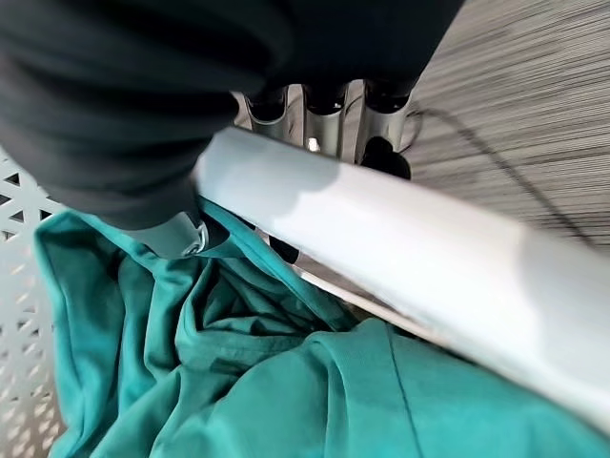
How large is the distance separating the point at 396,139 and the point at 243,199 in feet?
0.246

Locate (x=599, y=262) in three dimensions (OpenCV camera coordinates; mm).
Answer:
(65, 4, 63)

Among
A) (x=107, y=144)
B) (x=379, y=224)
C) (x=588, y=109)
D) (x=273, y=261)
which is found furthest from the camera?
(x=588, y=109)

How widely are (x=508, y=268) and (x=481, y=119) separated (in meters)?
0.685

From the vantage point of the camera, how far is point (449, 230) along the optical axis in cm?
7.3

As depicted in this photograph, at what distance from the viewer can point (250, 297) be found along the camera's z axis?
0.141 meters

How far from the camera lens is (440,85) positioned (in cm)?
67.6

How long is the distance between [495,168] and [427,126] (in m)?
0.176

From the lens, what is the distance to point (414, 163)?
68.0cm

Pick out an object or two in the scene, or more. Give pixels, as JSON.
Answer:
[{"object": "teal garment", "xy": [287, 383]}]

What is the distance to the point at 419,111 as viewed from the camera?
69.5 centimetres

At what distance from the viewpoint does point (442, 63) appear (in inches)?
26.88

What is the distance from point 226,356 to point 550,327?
0.112 meters

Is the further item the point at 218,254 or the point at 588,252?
the point at 218,254

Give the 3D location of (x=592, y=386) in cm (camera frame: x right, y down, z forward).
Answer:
(6.1, 2.9, 6.0)

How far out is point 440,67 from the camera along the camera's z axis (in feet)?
2.244

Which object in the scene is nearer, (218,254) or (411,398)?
(411,398)

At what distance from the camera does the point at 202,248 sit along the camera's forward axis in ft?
0.359
